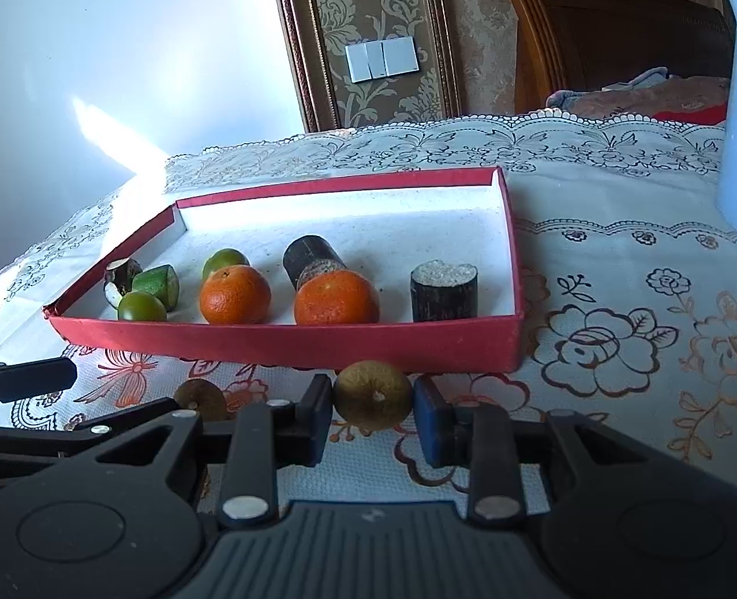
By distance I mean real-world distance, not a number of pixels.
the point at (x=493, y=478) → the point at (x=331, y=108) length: 94.3 cm.
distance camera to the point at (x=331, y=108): 88.6 cm.
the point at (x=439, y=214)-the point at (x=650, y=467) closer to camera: The point at (x=650, y=467).
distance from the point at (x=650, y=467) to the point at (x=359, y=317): 15.8 cm.
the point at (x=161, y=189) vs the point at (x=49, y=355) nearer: The point at (x=49, y=355).
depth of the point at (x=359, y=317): 20.6 cm.
